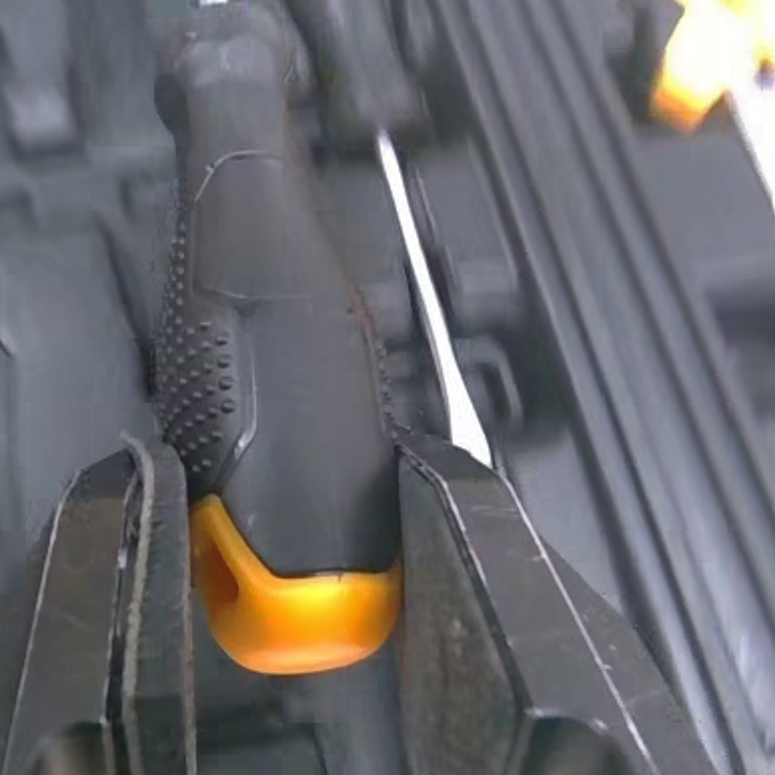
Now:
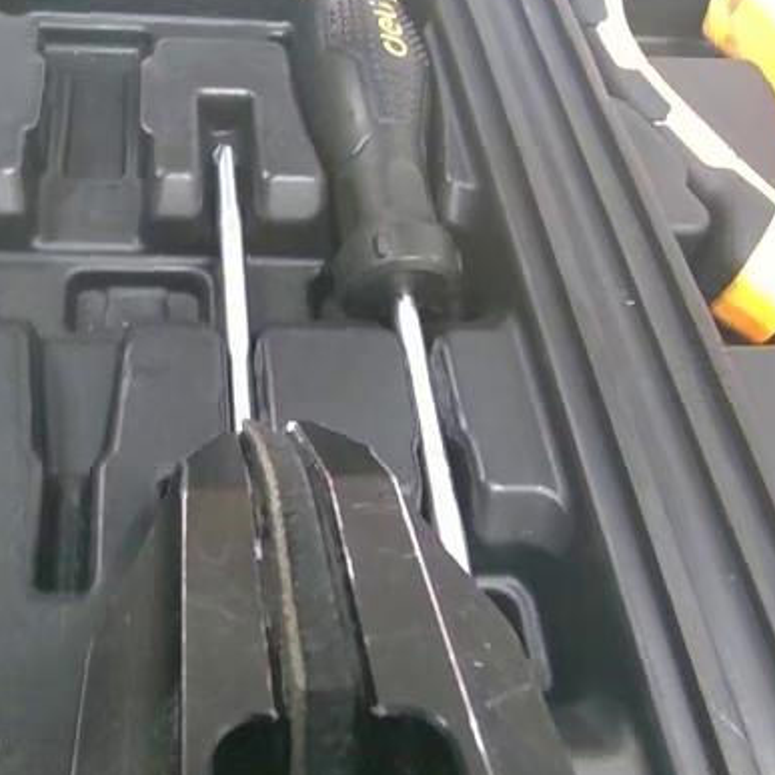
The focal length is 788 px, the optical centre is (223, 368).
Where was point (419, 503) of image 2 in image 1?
[410, 311]
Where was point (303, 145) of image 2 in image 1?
[286, 22]
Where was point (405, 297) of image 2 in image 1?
[383, 136]
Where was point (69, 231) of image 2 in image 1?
[113, 139]
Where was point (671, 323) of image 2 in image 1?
[600, 127]
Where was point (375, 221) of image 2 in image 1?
[352, 85]
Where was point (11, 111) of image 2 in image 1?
[47, 48]
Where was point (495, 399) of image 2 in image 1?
[461, 214]
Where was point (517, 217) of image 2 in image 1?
[469, 58]
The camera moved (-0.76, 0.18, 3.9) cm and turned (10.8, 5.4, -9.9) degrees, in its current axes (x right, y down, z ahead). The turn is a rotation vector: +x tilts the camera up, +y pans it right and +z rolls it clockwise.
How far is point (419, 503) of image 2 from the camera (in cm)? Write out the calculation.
Match in image 1: (410, 311)
Lens distortion: small
Without the rotation = (410, 311) rotated by (-10.8, -5.4, 9.9) degrees = (328, 486)
Shift in x = 328 - 419 = -91 px
Pixels from centre = 328 - 223 = 105 px
Depth = (focal length * move right - pixels from centre * move ahead) / shift = (788 * (-0.76) - 105 * 3.9) / (-91) = (-598.88 - 409.5) / (-91) = -1008.38 / (-91) = 11.1 cm
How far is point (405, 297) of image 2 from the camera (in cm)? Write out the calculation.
Match in image 1: (383, 136)
Lens distortion: small
Without the rotation = (383, 136) rotated by (-10.8, -5.4, 9.9) degrees = (326, 315)
Shift in x = 326 - 405 = -79 px
Pixels from centre = 326 - 223 = 103 px
Depth = (focal length * move right - pixels from centre * move ahead) / shift = (788 * (-0.76) - 103 * 3.9) / (-79) = (-598.88 - 401.7) / (-79) = -1000.58 / (-79) = 12.7 cm
